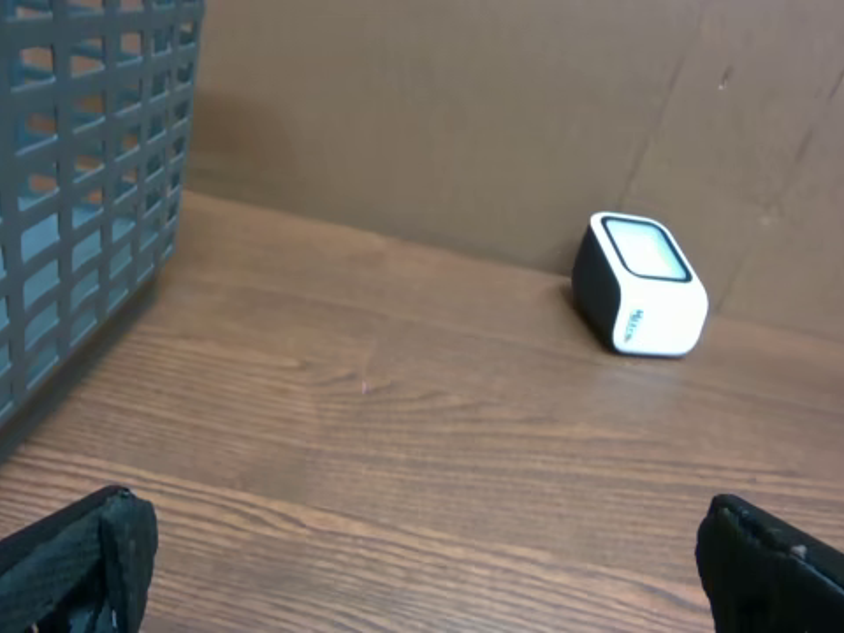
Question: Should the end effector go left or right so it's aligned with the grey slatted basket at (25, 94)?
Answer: Pretty sure it's left.

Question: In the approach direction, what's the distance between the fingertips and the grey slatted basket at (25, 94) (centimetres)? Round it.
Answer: I'd say 15 centimetres.

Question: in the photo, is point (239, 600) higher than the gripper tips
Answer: No.

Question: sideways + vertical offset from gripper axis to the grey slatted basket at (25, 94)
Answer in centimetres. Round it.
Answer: Move 14 centimetres left and 5 centimetres up.

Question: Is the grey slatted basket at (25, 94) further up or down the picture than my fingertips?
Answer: In the picture, the grey slatted basket at (25, 94) appears further up.

